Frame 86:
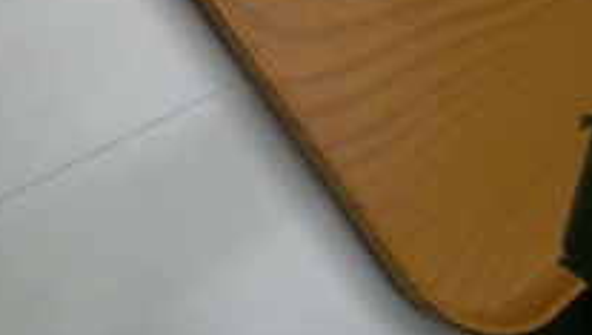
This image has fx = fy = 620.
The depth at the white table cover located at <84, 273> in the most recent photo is sixteen centimetres.
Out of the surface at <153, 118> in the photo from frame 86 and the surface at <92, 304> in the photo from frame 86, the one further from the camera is the surface at <153, 118> in the photo from frame 86.
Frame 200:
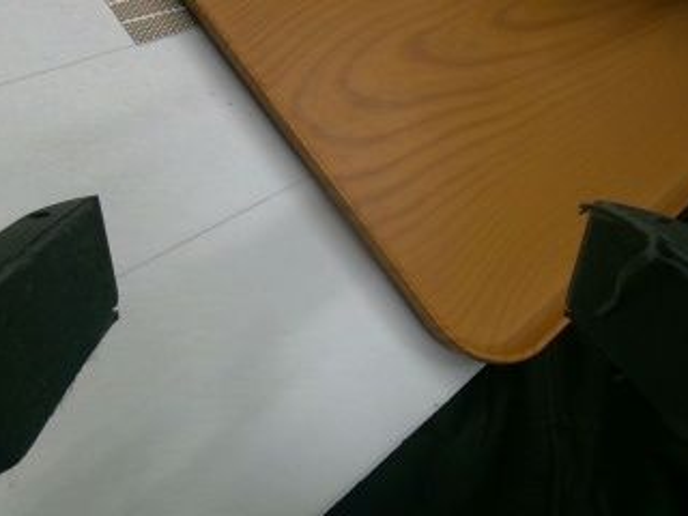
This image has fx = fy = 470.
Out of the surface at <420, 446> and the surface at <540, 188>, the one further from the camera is the surface at <540, 188>.
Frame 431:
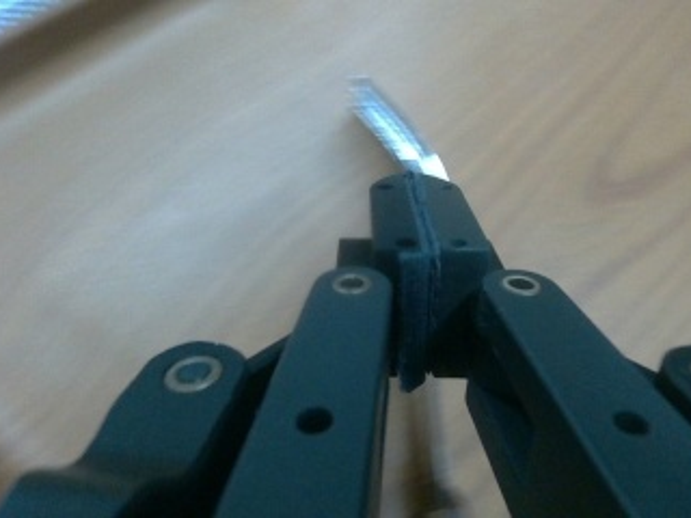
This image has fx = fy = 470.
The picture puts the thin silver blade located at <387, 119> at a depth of thirteen centimetres.
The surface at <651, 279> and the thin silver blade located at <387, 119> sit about ten centimetres from each other.
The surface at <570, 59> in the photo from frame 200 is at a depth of twenty-nine centimetres.
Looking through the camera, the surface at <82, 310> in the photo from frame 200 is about eight centimetres away.
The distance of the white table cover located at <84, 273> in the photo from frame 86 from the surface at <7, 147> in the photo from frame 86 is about four centimetres.
